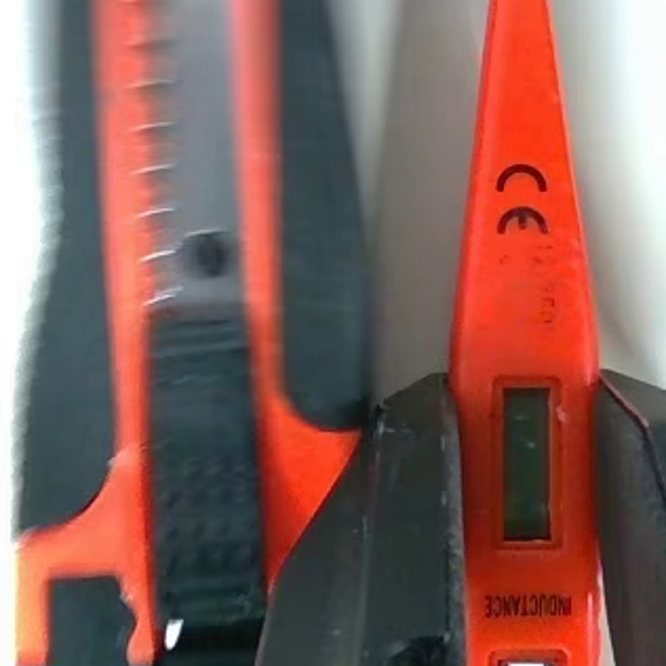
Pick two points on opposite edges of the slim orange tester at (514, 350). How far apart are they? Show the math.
Actual span ~ 1.6 cm
Endpoints: (449, 350), (597, 350)
Span in pixels = 597 - 449 = 148 px
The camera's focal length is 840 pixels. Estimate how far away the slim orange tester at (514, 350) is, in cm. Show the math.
Depth = focal length * actual span / span in pixels = 840 * 1.6 / 148 = 9.1 cm
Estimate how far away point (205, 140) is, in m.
0.089
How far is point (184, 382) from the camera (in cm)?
8.8
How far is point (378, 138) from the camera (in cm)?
10.2
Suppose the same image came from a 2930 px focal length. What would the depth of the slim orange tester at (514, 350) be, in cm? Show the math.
Depth = focal length * actual span / span in pixels = 2930 * 1.6 / 148 = 31.7 cm
